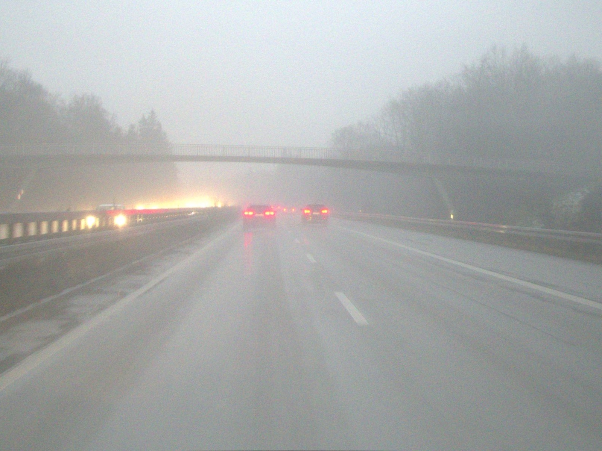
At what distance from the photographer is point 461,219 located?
67172 mm

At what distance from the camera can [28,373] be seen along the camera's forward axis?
38.0 ft

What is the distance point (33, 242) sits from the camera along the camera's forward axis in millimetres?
23747

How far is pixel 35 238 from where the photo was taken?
2392cm

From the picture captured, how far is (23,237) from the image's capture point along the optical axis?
2251 centimetres

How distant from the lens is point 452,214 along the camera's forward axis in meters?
67.3

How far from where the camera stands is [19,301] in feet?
57.4

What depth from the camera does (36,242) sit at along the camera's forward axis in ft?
78.5

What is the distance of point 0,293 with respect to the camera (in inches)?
717
